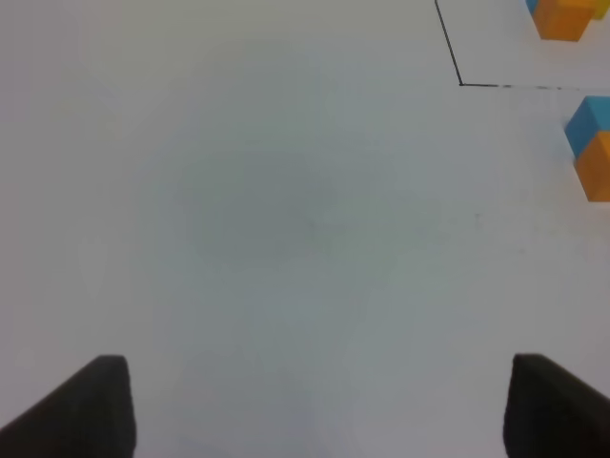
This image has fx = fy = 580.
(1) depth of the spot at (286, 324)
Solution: About 37.2 cm
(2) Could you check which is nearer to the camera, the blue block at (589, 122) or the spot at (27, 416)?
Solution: The spot at (27, 416)
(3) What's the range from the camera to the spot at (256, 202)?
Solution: About 42.2 cm
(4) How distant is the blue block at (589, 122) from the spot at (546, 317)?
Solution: About 18.0 cm
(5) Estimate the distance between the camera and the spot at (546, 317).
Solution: About 39.6 cm
